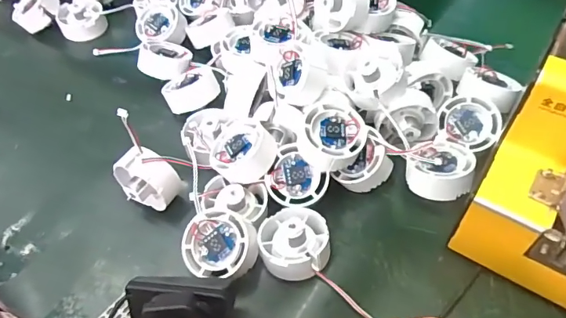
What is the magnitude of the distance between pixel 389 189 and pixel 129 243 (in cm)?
22.8

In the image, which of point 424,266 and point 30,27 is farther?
point 30,27

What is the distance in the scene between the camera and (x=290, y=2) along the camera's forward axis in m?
0.457

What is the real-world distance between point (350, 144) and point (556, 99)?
147 mm

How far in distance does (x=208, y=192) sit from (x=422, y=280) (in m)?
0.187

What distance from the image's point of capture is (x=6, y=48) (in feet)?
1.794

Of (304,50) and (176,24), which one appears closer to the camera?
(304,50)

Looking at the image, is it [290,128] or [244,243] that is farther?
[290,128]

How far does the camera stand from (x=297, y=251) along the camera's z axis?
34.2 centimetres

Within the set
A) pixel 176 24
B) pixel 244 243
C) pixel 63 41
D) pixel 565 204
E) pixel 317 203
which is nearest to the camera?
pixel 565 204

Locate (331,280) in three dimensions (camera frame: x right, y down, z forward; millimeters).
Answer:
(37, 92, 339)

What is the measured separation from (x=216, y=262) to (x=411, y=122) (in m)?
0.207

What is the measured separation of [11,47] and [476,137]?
0.542 m

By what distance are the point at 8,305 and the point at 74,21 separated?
35.1cm

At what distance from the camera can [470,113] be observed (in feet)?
1.319

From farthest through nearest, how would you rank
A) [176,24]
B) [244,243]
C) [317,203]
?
1. [176,24]
2. [317,203]
3. [244,243]

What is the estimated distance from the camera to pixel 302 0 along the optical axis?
1.495 ft

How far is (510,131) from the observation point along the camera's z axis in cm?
31.2

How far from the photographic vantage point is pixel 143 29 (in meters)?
0.518

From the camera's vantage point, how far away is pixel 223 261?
338 millimetres

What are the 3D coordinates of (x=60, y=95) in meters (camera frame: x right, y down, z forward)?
(-0.240, -0.068, 0.483)

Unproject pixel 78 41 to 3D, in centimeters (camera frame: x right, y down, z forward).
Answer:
(-25.2, -14.5, 55.0)

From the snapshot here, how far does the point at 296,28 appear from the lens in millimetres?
431
